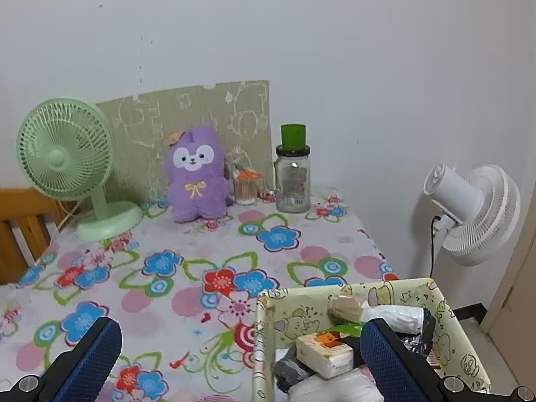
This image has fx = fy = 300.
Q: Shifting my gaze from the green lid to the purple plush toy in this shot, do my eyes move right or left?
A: left
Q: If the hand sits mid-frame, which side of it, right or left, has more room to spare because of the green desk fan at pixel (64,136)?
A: right
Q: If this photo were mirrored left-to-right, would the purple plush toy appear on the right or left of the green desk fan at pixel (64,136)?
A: left
